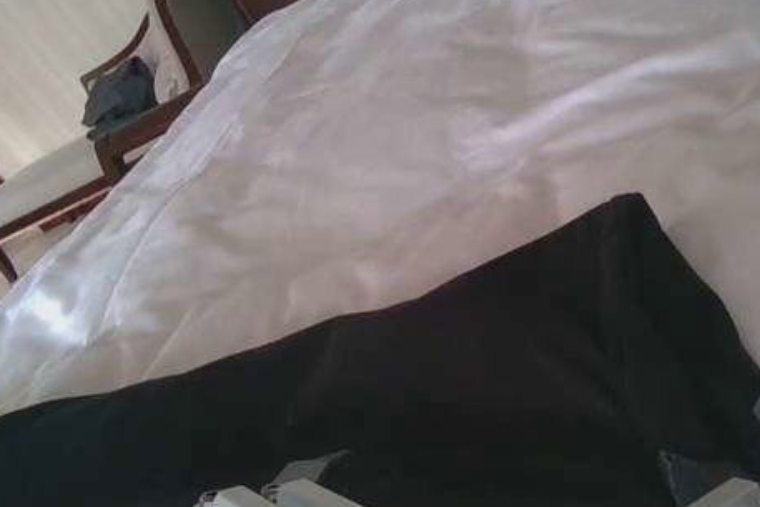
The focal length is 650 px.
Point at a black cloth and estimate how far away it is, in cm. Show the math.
Location: (123, 93)
Edge pixels: (84, 115), (152, 76)
Span in the image = sqrt((152 - 84)**2 + (115 - 76)**2) = 78 px
True span ~ 38.8 cm
Distance from the camera = focal length * true span / span in the image = 650 * 38.8 / 78 = 323.3 cm
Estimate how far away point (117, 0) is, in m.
3.280
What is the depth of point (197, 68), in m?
2.791
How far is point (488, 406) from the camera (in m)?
0.264
